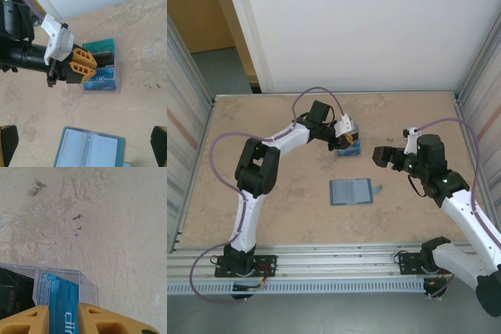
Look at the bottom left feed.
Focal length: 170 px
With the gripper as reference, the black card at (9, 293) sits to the left.
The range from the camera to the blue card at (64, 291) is 13 cm.
